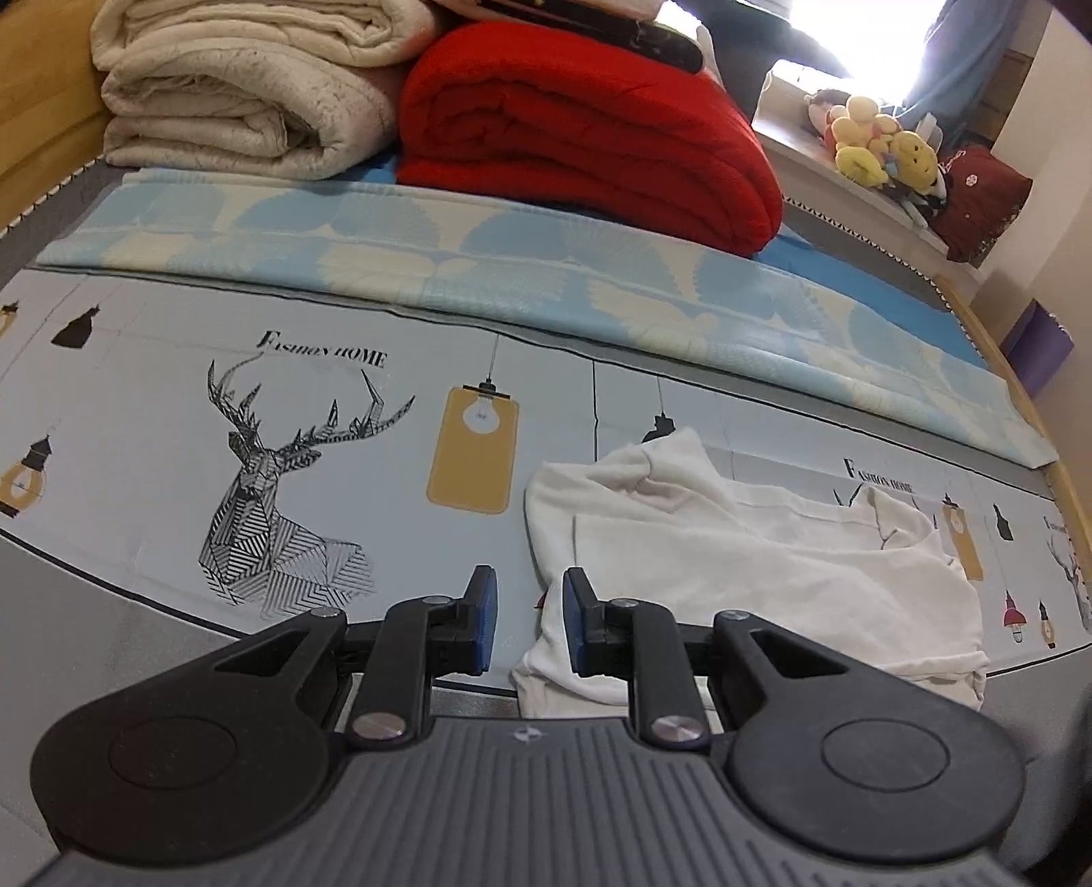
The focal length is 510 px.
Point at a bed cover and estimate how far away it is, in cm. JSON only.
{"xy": [171, 409], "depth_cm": 33.7}
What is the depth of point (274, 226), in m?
0.51
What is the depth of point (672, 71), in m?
0.53
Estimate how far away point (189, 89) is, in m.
0.46
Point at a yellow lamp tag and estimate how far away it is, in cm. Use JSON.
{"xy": [473, 449], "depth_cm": 38.5}
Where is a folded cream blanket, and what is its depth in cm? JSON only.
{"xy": [239, 108], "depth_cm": 49.6}
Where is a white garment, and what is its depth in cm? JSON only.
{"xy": [751, 580], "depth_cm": 35.1}
